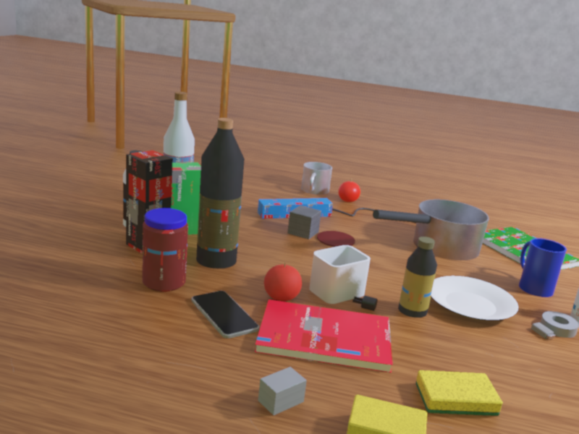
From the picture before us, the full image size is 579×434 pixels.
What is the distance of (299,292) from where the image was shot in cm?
120.9

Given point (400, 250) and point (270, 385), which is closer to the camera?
point (270, 385)

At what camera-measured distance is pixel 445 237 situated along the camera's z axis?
4.670 ft

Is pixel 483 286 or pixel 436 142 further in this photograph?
pixel 436 142

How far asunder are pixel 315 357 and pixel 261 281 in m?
0.285

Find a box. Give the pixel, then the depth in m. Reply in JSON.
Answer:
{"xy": [145, 191], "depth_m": 1.241}

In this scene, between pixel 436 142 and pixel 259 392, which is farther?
pixel 436 142

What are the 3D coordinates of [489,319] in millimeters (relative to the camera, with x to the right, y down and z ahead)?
(381, 195, 1142)

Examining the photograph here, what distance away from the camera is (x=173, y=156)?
1.489 meters

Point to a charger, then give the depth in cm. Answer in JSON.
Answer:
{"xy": [366, 302], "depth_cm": 116.4}

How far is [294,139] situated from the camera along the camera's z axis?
2391 millimetres

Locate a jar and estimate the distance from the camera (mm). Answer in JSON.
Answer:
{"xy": [164, 249], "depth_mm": 1117}

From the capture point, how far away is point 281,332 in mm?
1036

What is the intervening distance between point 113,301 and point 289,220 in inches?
20.24

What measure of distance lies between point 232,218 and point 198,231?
84mm

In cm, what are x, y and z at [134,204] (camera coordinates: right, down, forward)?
(-33.1, -2.7, 127.8)

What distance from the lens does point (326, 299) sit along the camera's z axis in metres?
1.180

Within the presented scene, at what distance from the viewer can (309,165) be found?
1.835m

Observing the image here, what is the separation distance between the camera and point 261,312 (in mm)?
1120

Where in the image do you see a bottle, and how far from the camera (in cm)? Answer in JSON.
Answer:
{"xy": [418, 280], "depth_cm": 113.3}

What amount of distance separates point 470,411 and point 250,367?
0.343 metres
